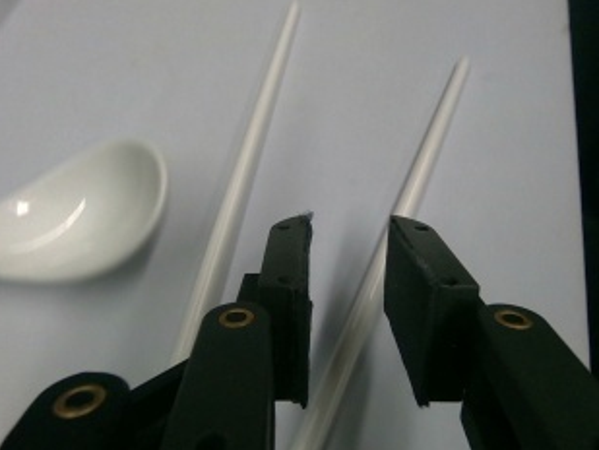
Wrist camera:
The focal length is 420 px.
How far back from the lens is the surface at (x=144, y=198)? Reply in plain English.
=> Relative to the camera, the surface at (x=144, y=198) sits at a depth of 13.5 cm.
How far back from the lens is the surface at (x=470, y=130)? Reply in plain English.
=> Relative to the camera, the surface at (x=470, y=130) sits at a depth of 15.1 cm.
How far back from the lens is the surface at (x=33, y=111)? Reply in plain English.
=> Relative to the camera, the surface at (x=33, y=111) sits at a depth of 16.1 cm.
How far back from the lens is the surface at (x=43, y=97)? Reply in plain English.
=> Relative to the camera, the surface at (x=43, y=97) sits at a depth of 16.4 cm.
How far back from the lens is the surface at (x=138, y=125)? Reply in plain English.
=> Relative to the camera, the surface at (x=138, y=125) sits at a depth of 15.7 cm.
